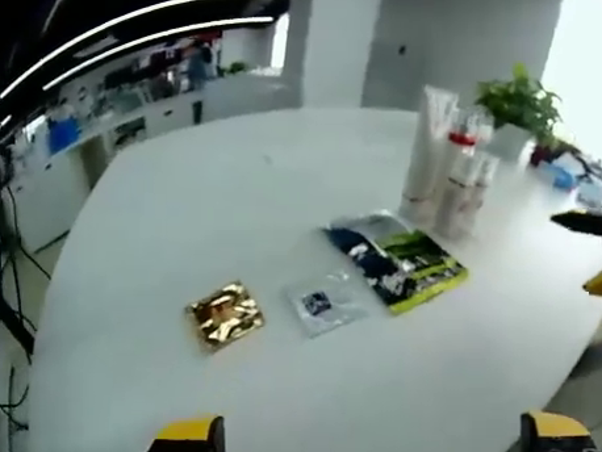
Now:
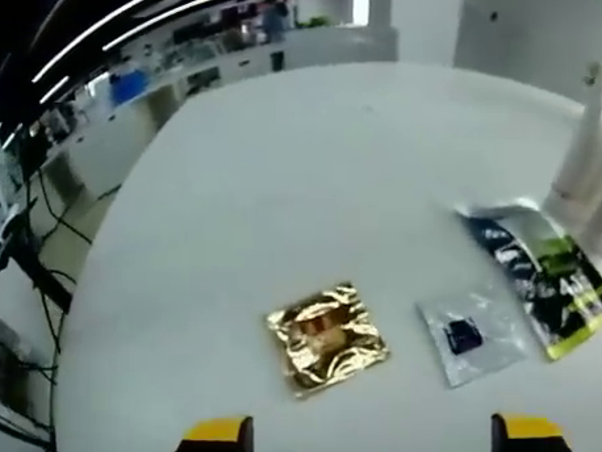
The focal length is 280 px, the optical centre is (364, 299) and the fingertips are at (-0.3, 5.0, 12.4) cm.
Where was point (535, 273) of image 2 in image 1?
[381, 259]
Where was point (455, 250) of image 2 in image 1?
[316, 251]
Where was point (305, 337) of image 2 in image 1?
[211, 317]
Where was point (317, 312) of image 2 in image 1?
[218, 301]
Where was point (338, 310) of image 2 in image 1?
[232, 299]
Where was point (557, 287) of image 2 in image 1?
[401, 265]
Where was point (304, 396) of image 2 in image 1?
[209, 353]
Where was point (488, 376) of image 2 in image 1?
[338, 328]
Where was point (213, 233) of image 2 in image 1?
[147, 260]
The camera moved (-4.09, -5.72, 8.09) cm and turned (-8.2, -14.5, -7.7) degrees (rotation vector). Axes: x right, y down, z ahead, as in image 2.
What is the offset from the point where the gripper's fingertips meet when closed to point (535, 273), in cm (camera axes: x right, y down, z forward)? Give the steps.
Match in image 1: (381, 259)
Lens distortion: too large to triangulate
Depth by eye ≈ 20.0 cm
Right of the camera ≈ 14.1 cm
Down from the camera ≈ -2.1 cm
From the fingertips = (right, down, depth) - fingertips = (14.1, -2.1, 20.0) - (-0.3, 5.0, 12.4) = (14.4, -7.1, 7.6) cm
Between the fingers? no
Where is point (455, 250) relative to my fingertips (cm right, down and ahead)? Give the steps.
Match in image 1: (316, 251)
Lens distortion: too large to triangulate
Depth by eye ≈ 21.5 cm
Right of the camera ≈ 7.3 cm
Down from the camera ≈ -4.0 cm
From the fingertips = (right, down, depth) - fingertips = (7.3, -4.0, 21.5) - (-0.3, 5.0, 12.4) = (7.6, -9.0, 9.1) cm
Between the fingers? no
